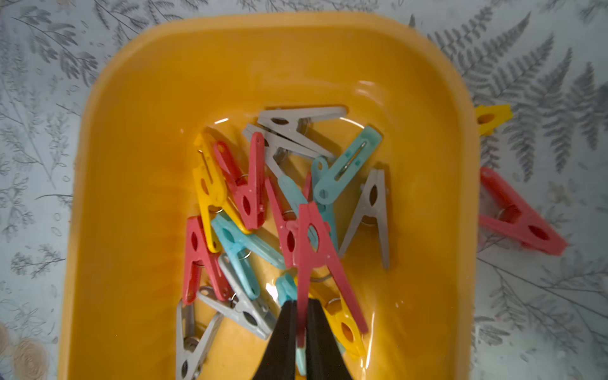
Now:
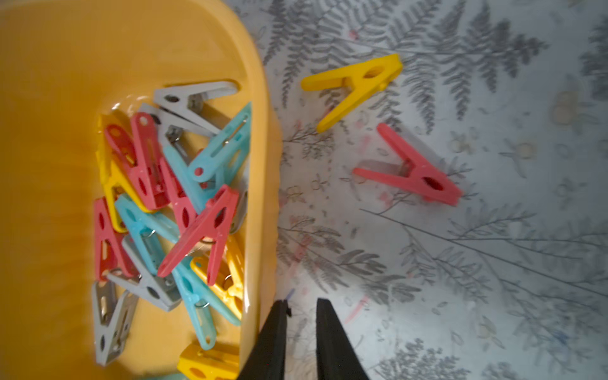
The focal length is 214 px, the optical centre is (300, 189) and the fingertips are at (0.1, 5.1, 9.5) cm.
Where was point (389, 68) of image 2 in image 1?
[500, 116]
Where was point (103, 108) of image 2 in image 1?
[200, 127]
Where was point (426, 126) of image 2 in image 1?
[524, 174]
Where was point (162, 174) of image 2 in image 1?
[266, 195]
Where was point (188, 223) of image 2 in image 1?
[293, 247]
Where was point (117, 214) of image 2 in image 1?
[213, 234]
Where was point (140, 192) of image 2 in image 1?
[243, 212]
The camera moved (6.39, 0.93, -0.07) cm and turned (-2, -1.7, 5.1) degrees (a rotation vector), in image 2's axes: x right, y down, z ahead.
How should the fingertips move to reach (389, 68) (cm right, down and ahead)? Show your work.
Same point in image 1: (500, 116)
Lens distortion: small
With the camera's turn undone = (500, 116) rotated by (2, 1.7, -5.1) degrees = (507, 87)
Disparity in x = 507 - 389 = 118 px
Pixels from centre = 507 - 300 = 207 px
Depth = (focal length * move right - pixels from centre * move ahead) / disparity = (214 * 6.39 - 207 * (-0.07)) / 118 = (1367.46 - (-14.49)) / 118 = 1381.95 / 118 = 11.7 cm
Right of the camera: about 4.9 cm
Down from the camera: about -6.2 cm
From the fingertips = (right, down, depth) - fingertips = (4.9, -6.2, 11.7) - (0.1, 5.1, 9.5) = (4.8, -11.3, 2.2) cm
Would the fingertips close on that exact spot? no
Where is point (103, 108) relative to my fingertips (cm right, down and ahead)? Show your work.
Same point in image 1: (200, 127)
Lens distortion: small
With the camera's turn undone = (200, 127) rotated by (2, 1.7, -5.1) degrees = (201, 129)
Disparity in x = 201 - 103 = 98 px
Pixels from centre = 201 - 300 = -99 px
Depth = (focal length * move right - pixels from centre * move ahead) / disparity = (214 * 6.39 - (-99) * (-0.07)) / 98 = (1367.46 - 6.93) / 98 = 1360.53 / 98 = 13.9 cm
Right of the camera: about -12.9 cm
Down from the camera: about -5.0 cm
From the fingertips = (right, down, depth) - fingertips = (-12.9, -5.0, 13.9) - (0.1, 5.1, 9.5) = (-13.0, -10.1, 4.4) cm
Would the fingertips close on that exact spot? no
